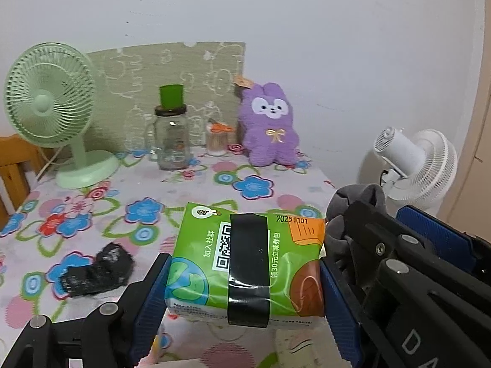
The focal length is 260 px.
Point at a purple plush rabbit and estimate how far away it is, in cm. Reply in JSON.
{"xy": [270, 126], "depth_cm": 58.2}
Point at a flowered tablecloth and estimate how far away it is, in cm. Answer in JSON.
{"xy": [140, 192], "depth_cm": 48.9}
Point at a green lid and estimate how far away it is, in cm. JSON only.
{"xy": [171, 97], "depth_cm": 49.8}
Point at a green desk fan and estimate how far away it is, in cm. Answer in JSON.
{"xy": [51, 107], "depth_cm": 35.4}
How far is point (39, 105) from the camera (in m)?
0.340
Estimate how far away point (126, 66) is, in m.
0.548
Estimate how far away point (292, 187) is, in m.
0.525
